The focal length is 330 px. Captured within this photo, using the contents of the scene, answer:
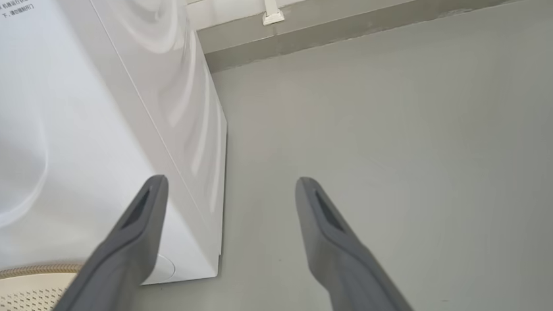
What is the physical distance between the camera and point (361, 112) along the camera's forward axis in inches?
29.40

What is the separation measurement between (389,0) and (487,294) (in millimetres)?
815

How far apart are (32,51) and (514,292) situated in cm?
58.3

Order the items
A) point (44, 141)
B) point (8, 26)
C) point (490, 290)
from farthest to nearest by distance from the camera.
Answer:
1. point (490, 290)
2. point (44, 141)
3. point (8, 26)

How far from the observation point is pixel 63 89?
10.28 inches

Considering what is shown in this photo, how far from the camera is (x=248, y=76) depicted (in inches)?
38.31

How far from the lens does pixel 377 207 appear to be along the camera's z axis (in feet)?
1.847

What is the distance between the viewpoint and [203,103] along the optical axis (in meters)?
0.594

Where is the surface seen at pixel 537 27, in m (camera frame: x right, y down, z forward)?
(0.620, -0.307, 0.843)

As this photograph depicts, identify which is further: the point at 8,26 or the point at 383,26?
the point at 383,26

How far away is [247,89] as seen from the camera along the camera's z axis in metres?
0.920

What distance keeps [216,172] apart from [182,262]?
0.185 metres

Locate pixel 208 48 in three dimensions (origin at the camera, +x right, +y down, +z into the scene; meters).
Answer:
(-0.213, -0.338, 0.993)

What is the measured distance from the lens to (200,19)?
1.055 m

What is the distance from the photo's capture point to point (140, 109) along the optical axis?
0.327m

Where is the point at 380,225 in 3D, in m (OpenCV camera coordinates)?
(0.155, 0.106, 0.539)

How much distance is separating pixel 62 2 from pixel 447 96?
2.370 feet

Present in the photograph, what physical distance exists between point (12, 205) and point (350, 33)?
0.932 metres

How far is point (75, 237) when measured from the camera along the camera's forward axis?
40.3cm

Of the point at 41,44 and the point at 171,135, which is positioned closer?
the point at 41,44

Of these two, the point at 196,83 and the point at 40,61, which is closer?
the point at 40,61

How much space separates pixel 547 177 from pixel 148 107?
586 millimetres

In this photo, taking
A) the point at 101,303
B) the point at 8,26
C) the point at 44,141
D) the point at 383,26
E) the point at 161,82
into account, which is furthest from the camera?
the point at 383,26
